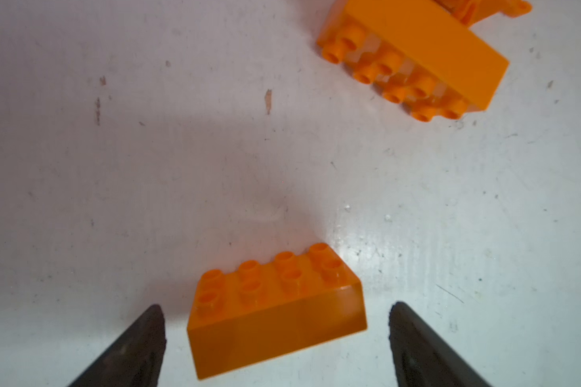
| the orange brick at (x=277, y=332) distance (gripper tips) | 0.4 cm. |
